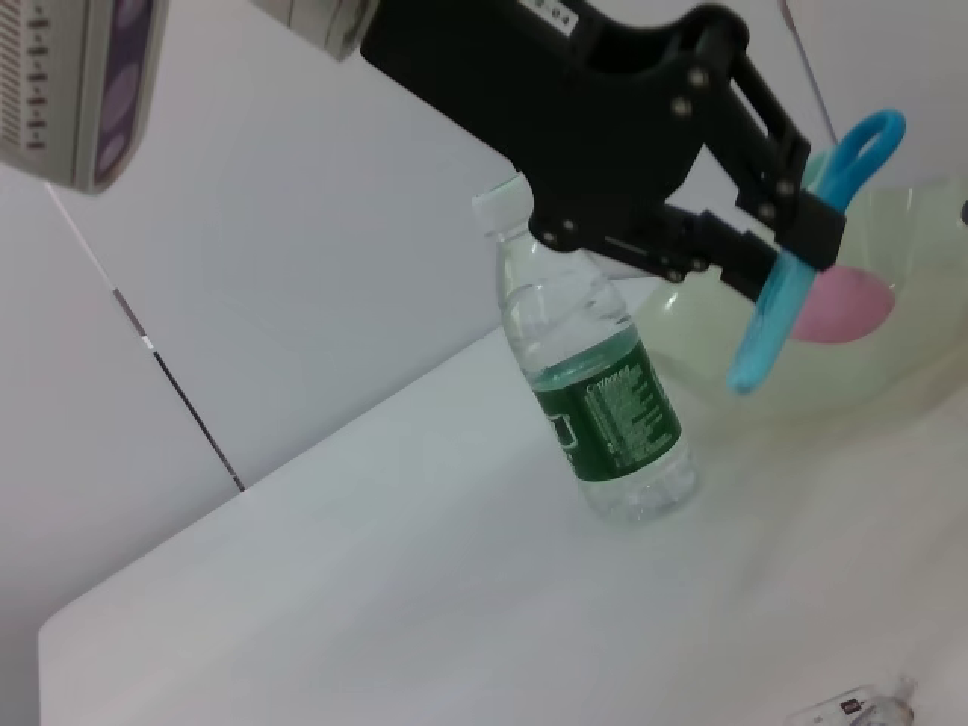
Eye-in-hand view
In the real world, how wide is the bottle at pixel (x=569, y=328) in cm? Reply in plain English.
5.8 cm or so.
